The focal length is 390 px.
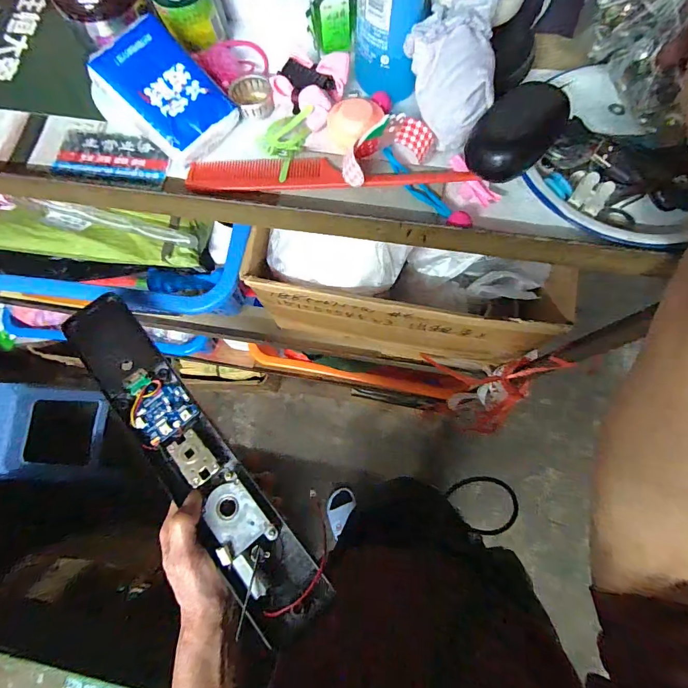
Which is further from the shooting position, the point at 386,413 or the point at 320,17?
the point at 386,413

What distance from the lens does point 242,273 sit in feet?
1.523

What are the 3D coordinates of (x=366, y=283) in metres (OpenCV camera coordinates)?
(0.027, -0.073, 0.469)

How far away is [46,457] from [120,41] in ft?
4.362

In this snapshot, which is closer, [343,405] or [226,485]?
[226,485]

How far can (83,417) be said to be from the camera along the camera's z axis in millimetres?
1257

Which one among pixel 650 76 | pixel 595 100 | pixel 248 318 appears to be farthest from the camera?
pixel 248 318

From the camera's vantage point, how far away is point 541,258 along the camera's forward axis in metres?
0.232

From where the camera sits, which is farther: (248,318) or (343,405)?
(343,405)

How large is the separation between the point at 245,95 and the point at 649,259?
0.938 ft

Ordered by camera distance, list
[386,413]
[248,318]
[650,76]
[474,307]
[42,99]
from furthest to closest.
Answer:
1. [386,413]
2. [248,318]
3. [474,307]
4. [42,99]
5. [650,76]

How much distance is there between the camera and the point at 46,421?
1192 mm

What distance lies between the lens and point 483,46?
0.217 m

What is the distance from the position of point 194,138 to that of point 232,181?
0.119ft

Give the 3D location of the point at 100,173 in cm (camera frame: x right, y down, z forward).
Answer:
(-16.8, -11.8, 26.9)

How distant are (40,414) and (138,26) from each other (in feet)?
4.239

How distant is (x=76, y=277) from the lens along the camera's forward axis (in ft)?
1.926

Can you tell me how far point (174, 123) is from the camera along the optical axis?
9.83 inches

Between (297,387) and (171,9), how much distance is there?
1.297m

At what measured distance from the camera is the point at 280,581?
1.231ft

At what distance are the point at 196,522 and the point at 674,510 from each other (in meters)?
0.359

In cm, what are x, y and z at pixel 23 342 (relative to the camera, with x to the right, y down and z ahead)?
(-93.1, -0.4, 113.5)

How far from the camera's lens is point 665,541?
0.219 meters
